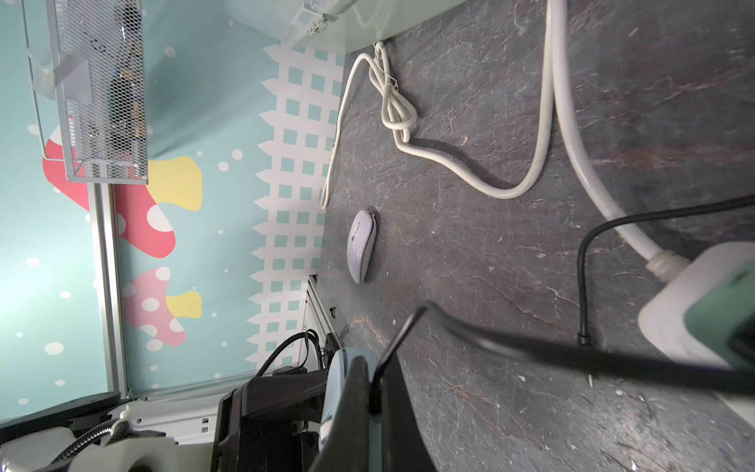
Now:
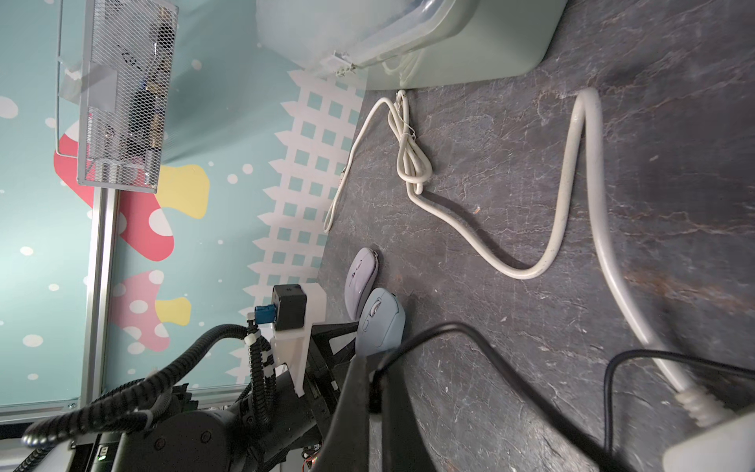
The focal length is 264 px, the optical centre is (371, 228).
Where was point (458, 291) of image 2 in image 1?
[454, 226]
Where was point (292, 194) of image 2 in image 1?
[286, 176]
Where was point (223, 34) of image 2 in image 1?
[192, 16]
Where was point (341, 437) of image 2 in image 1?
on the gripper
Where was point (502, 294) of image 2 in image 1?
[496, 215]
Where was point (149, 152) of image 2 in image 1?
[134, 143]
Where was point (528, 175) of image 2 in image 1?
[511, 90]
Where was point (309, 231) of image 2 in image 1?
[307, 211]
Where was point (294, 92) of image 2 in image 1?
[273, 69]
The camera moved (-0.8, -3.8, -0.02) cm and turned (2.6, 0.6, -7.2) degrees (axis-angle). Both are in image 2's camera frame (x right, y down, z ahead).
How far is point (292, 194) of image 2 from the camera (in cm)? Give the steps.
Match in image 1: (286, 176)
Lens distortion: small
Corrected for the turn = (286, 176) rotated by (-2.6, -0.6, 7.2) degrees = (290, 178)
Shift in y = 178 − 194 = -16 px
Pixels from centre = 178 − 228 = -50 px
Depth = (focal length × move down − pixels from centre × move ahead) / shift = (264 × (-3.8) − (-50) × (-0.02)) / (-16) = (-1003.2 − 1) / (-16) = -1004.2 / (-16) = 62.8 cm
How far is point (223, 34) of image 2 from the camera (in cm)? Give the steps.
Match in image 1: (192, 16)
Lens distortion: small, but non-square pixels can throw off triangulation
Depth by eye ≈ 49.5 cm
